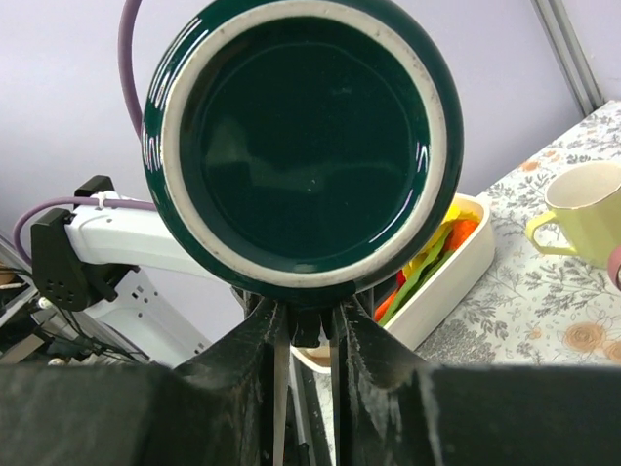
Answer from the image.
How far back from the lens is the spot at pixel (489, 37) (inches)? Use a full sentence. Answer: From the viewpoint of this photo, the spot at pixel (489, 37) is 29.3 inches away.
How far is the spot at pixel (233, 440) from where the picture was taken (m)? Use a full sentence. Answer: The distance from the camera to the spot at pixel (233, 440) is 0.053 meters.
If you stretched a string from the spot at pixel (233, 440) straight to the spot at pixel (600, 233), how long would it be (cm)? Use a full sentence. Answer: Taking depth into account, the spot at pixel (233, 440) and the spot at pixel (600, 233) are 51.9 centimeters apart.
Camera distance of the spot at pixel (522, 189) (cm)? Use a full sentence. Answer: The estimated depth of the spot at pixel (522, 189) from the camera is 72.0 centimeters.
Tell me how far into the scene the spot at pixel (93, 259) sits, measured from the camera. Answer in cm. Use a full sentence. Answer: From the viewpoint of this photo, the spot at pixel (93, 259) is 42.3 centimeters away.
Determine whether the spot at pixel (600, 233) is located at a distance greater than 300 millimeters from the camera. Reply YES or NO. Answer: YES
